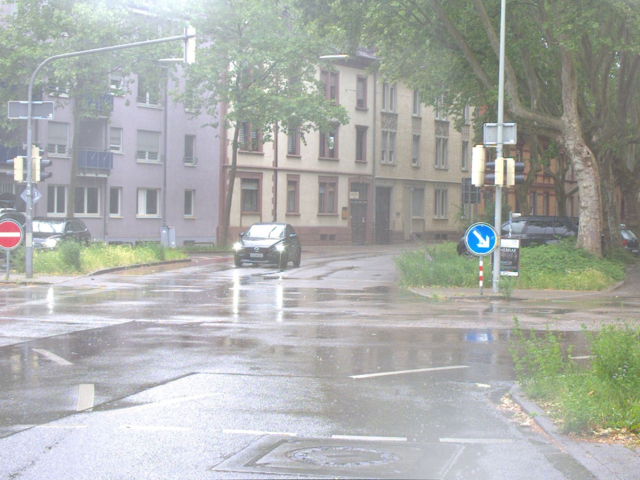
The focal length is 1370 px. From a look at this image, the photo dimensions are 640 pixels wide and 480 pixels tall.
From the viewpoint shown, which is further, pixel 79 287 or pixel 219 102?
pixel 219 102

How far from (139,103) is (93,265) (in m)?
24.5

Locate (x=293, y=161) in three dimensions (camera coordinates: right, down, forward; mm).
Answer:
(-1523, -4466, 77825)

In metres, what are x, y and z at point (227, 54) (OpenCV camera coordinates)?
(-4.32, -8.55, 63.63)

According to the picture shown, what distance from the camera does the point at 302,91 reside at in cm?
6429

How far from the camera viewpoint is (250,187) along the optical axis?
2920 inches

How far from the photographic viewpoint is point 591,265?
34.8 metres

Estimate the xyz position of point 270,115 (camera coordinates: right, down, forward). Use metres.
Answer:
(-2.29, -5.72, 63.28)

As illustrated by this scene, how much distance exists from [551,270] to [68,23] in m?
24.6

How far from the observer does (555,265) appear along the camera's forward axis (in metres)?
34.7

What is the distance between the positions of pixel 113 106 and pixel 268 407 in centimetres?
4387

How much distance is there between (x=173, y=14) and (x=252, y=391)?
1820 inches

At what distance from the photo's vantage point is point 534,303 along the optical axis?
90.0 ft

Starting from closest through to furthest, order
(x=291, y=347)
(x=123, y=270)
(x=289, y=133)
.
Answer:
(x=291, y=347) < (x=123, y=270) < (x=289, y=133)

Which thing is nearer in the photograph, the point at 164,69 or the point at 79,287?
the point at 79,287

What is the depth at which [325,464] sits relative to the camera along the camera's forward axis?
826 centimetres

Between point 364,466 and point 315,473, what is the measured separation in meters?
0.36

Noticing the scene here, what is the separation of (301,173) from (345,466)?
7055 cm

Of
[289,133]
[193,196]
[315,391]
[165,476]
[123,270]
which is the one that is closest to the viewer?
[165,476]

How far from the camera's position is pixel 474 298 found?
27414 millimetres

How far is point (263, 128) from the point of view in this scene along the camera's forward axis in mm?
75115

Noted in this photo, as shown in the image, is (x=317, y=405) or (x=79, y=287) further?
(x=79, y=287)

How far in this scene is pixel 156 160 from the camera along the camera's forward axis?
67.5 m
